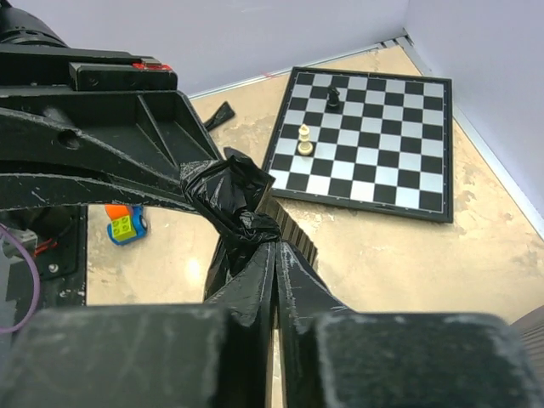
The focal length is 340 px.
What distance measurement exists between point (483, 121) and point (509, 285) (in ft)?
0.983

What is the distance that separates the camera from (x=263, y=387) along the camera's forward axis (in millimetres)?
65

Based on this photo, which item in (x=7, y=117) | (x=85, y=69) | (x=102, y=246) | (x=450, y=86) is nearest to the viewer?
(x=7, y=117)

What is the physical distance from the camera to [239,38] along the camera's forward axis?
0.693 meters

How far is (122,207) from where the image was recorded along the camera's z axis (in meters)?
0.549

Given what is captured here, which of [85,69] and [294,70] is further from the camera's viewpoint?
[294,70]

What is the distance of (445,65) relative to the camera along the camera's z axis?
0.661m

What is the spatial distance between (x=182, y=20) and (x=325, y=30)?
0.305 m

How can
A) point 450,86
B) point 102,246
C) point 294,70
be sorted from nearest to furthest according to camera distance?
1. point 102,246
2. point 450,86
3. point 294,70

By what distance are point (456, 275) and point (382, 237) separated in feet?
0.389

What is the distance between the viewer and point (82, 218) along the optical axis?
593mm

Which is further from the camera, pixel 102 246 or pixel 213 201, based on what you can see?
pixel 102 246

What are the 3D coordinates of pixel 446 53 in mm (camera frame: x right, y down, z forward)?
(330, -307, 649)

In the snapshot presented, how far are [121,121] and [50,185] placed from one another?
0.146 feet

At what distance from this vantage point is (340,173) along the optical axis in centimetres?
56.6

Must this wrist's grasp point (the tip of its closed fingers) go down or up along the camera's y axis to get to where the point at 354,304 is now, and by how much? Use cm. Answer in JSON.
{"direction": "down", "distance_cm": 12.0}

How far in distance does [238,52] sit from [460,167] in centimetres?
50.3

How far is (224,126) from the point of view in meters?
0.670

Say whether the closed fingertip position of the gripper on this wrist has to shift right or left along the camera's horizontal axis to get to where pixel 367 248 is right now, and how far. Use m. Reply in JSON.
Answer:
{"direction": "right", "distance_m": 0.139}

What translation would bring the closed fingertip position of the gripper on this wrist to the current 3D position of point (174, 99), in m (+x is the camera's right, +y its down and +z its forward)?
(-0.055, -0.078, 0.031)

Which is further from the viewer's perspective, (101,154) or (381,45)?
(381,45)

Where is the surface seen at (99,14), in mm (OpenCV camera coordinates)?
(-318, -347, 586)

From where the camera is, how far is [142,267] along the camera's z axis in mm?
544

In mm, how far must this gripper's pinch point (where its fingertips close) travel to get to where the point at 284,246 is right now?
14

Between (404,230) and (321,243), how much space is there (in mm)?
132

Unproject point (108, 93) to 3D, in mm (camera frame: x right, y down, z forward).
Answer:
(-80, -54, 156)

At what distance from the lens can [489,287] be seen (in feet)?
1.552
